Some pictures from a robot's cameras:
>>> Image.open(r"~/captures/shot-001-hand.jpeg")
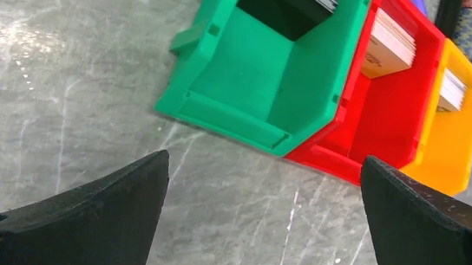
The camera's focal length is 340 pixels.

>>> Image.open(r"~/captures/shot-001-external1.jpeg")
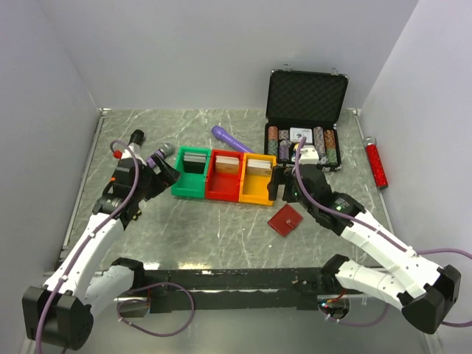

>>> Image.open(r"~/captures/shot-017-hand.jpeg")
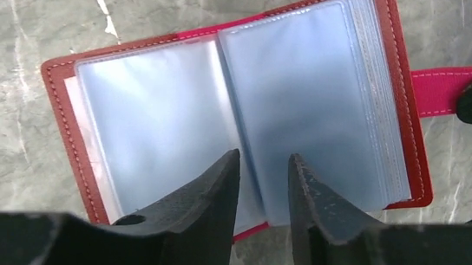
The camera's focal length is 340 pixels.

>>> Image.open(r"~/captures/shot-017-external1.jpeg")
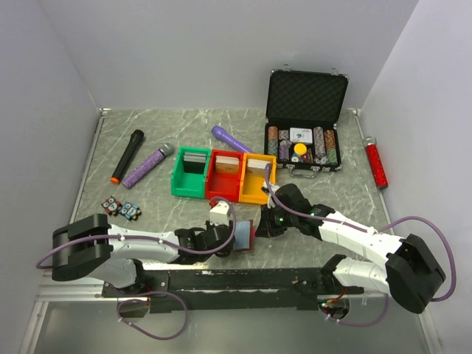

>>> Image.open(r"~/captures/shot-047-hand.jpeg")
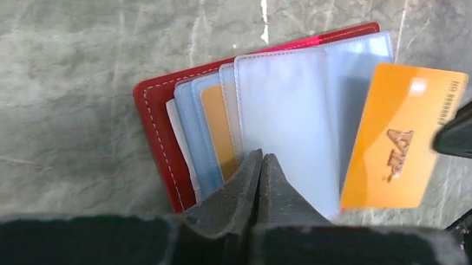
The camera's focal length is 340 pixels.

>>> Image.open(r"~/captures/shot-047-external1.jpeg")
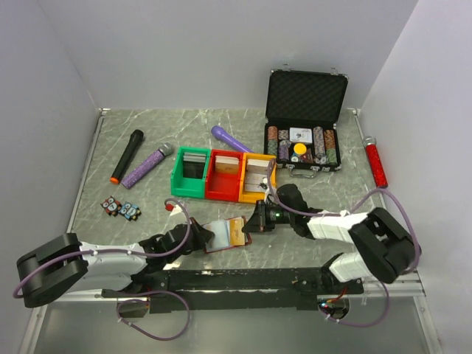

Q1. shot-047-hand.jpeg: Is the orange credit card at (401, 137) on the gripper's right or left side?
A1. right

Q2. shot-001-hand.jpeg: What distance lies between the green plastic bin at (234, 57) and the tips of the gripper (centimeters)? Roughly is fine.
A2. 17 centimeters

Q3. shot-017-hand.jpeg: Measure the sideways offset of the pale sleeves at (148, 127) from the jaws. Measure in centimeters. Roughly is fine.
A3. left: 5 centimeters

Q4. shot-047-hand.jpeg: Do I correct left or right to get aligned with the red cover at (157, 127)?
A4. left

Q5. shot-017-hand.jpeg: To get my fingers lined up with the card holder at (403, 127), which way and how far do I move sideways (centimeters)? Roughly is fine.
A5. right: 6 centimeters

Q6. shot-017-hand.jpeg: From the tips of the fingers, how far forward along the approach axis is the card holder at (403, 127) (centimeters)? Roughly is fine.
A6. 1 centimeter

